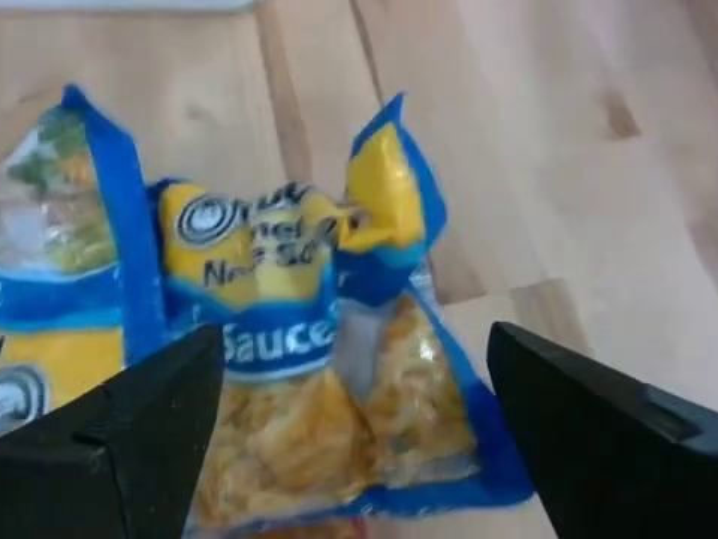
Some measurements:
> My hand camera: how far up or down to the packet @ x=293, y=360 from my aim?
Down by 0.5 cm
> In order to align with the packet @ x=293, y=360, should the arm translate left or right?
Left
